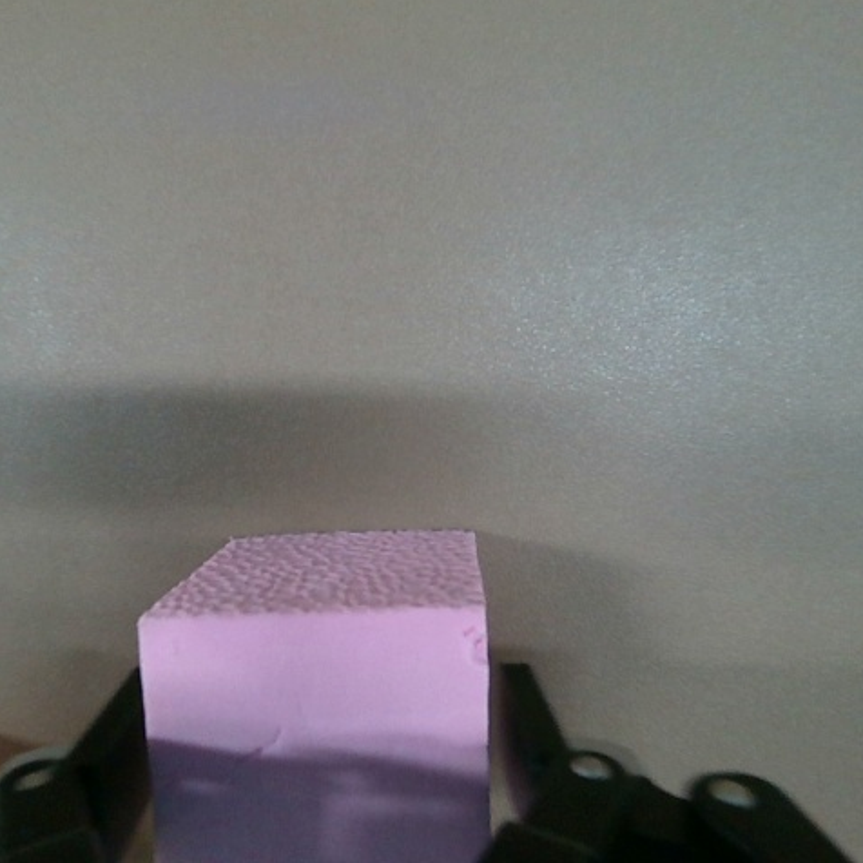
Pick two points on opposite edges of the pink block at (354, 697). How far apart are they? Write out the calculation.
Real size ≈ 5.8 cm
Opposite edges: (146, 700), (487, 696)
Size in the image = √((487 − 146)² + (700 − 696)²) = 341 px
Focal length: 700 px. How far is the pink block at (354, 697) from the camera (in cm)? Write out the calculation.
Distance = focal length × real size ÷ size in the image = 700 × 5.8 ÷ 341 = 11.9 cm
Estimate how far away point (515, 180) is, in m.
0.167
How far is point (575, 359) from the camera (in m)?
0.168
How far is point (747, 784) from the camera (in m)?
0.101
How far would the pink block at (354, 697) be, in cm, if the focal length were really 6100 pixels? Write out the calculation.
Distance = focal length × real size ÷ size in the image = 6100 × 5.8 ÷ 341 = 103.8 cm
